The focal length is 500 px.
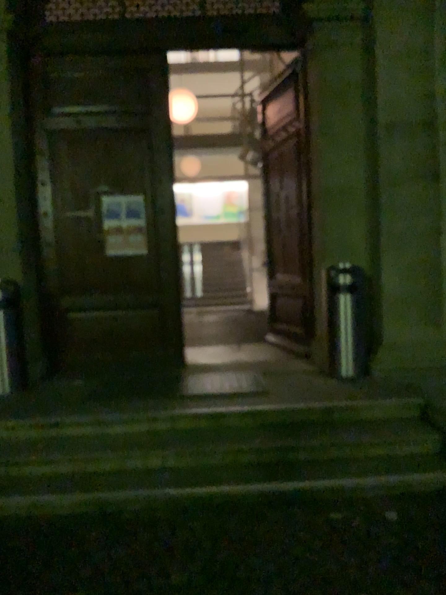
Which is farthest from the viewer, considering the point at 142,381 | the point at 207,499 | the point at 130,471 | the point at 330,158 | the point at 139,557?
the point at 330,158

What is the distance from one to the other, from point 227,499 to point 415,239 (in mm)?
2899

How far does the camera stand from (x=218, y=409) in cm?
400

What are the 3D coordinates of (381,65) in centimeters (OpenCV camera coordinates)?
(144, -205, 458)

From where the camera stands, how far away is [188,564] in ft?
8.51

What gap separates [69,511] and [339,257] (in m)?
3.28

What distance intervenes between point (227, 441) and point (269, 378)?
108 cm

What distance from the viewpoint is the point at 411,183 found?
462cm

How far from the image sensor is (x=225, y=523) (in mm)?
2947

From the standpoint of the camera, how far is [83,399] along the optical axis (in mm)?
4238

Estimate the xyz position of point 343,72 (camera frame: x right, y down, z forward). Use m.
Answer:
(1.18, -2.11, 4.88)

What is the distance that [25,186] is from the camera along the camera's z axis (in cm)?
500

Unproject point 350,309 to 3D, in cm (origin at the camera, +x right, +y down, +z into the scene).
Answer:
(120, 17, 470)

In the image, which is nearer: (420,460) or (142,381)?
(420,460)

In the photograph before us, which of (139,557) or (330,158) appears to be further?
(330,158)

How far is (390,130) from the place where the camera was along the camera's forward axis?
461 centimetres

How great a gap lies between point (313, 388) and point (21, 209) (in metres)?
3.24

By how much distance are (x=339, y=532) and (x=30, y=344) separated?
3.22 metres

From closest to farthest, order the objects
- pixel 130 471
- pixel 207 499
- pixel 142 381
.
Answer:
pixel 207 499 → pixel 130 471 → pixel 142 381

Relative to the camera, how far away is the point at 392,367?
15.5 feet

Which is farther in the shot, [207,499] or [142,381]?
[142,381]

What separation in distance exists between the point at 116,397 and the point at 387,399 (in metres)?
2.23

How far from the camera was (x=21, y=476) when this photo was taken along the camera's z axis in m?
3.40
